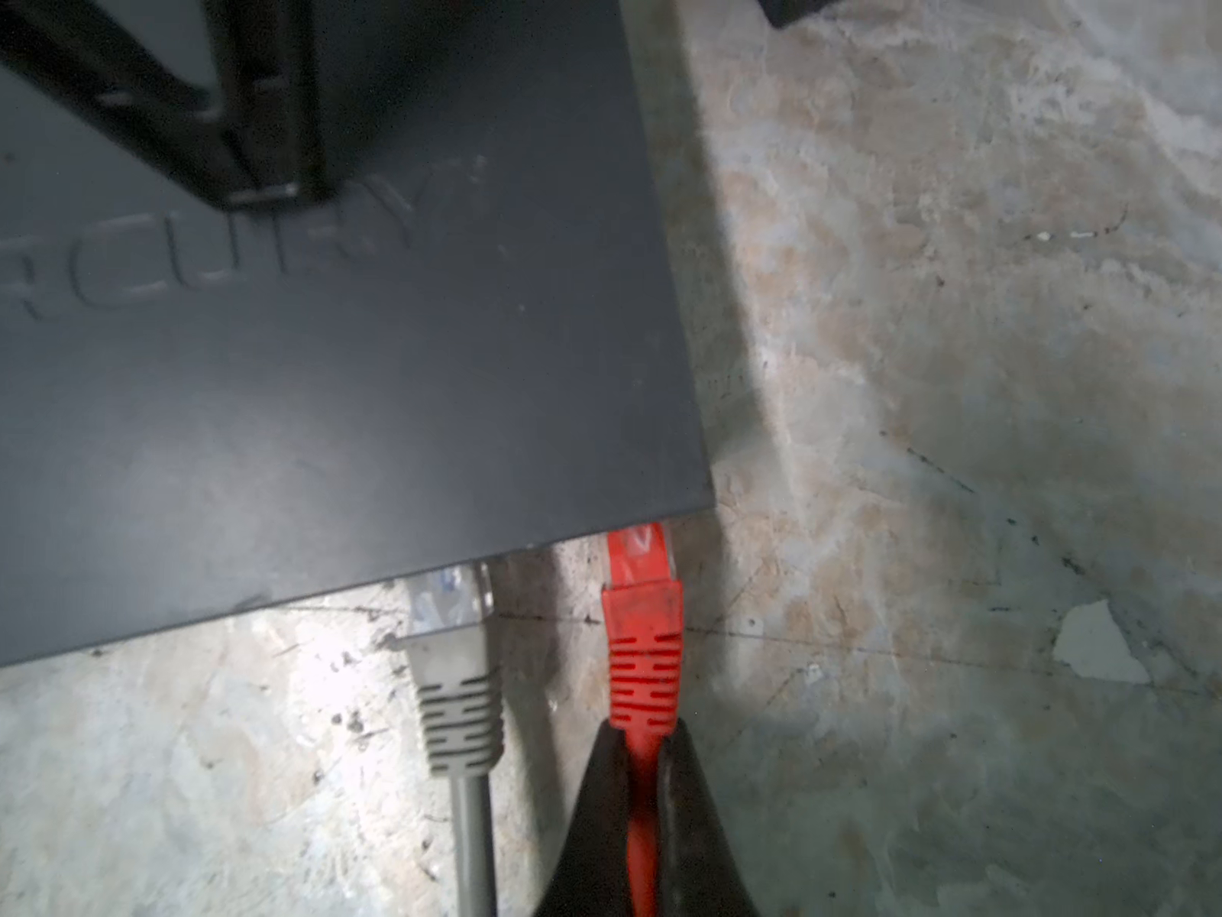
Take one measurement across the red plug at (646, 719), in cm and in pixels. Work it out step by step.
Physical size ~ 1.1 cm
Edges: (611, 722), (677, 718)
Size in the image = sqrt((677 - 611)**2 + (722 - 718)**2) = 66 px
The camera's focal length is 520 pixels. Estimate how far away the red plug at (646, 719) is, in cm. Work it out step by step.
Depth = focal length * physical size / size in the image = 520 * 1.1 / 66 = 8.7 cm
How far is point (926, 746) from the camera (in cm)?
10.3
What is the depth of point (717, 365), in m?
0.10
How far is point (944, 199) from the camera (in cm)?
10.8
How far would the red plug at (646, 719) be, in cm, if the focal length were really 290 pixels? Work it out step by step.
Depth = focal length * physical size / size in the image = 290 * 1.1 / 66 = 4.8 cm
